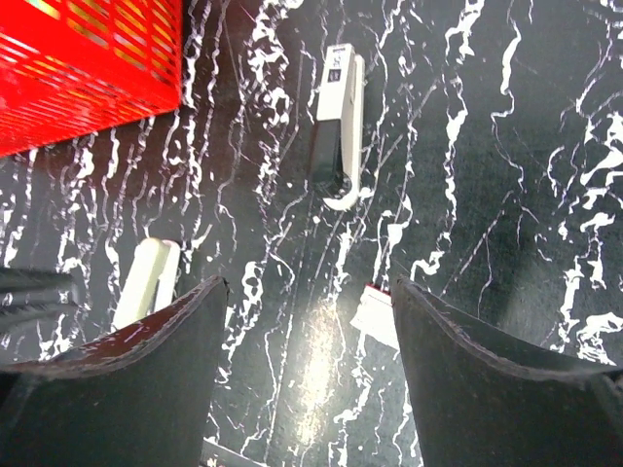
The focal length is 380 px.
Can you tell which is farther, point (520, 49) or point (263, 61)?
point (263, 61)

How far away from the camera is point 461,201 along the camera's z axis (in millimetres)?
332

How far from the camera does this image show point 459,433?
82mm

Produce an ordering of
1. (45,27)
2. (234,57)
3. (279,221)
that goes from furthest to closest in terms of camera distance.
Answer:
1. (234,57)
2. (279,221)
3. (45,27)

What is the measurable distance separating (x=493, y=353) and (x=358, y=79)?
345 mm

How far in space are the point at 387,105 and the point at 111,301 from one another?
412 millimetres

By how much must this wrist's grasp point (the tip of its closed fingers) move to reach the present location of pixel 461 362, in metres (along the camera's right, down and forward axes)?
(0.033, 0.007, -0.069)

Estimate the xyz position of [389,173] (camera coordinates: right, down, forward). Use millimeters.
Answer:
(70, -60, 359)

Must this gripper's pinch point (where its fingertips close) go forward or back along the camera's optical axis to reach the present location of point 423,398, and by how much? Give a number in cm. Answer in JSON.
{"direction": "back", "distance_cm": 3.6}

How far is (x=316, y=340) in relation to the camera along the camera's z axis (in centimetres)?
37.4

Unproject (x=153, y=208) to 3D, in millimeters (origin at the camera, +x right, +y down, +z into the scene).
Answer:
(-202, -36, 473)

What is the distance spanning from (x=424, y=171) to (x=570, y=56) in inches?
5.73

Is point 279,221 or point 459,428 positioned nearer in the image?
point 459,428

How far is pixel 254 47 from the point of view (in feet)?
1.421

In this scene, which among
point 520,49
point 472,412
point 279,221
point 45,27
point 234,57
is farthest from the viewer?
point 234,57

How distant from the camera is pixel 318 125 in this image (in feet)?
1.099

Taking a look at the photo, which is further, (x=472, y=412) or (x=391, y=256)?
(x=391, y=256)

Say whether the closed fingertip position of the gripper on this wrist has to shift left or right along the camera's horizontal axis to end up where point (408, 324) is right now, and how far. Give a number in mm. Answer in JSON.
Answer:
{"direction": "right", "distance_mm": 32}

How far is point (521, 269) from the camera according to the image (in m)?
0.309

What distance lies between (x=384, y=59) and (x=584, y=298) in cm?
27.4

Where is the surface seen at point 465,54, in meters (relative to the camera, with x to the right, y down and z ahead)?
(0.136, -0.165, 0.341)

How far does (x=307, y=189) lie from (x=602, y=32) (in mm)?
278

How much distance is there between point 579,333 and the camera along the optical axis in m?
0.290

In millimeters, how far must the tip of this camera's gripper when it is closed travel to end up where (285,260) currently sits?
247

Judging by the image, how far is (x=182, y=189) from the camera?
0.457m

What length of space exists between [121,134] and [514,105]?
0.468 m

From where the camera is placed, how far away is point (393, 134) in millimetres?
361
